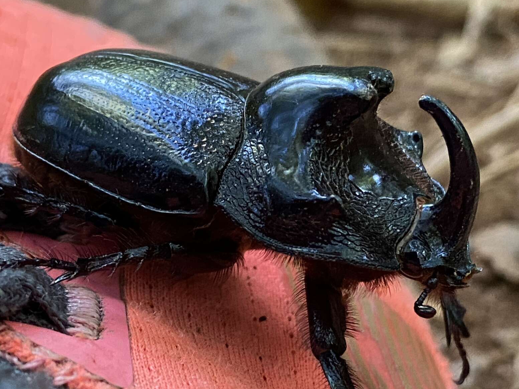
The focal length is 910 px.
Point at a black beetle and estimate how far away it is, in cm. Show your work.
Location: (261, 183)
Edge pixels: (28, 98), (477, 269)
Apparent size = sqrt((477 - 28)^2 + (269 - 98)^2) = 480 px
Actual size: about 3.9 cm
Distance from the camera = focal length * actual size / apparent size = 910 * 3.9 / 480 = 7.4 cm
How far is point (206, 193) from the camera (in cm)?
7.4
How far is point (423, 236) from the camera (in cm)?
7.2
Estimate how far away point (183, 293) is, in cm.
7.7
